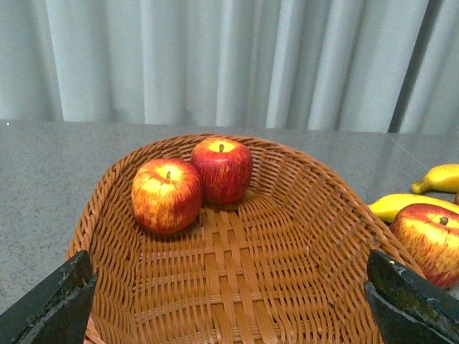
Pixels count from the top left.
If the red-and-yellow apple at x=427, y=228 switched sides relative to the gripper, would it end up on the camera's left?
yes
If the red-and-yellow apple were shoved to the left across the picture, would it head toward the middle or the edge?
the middle
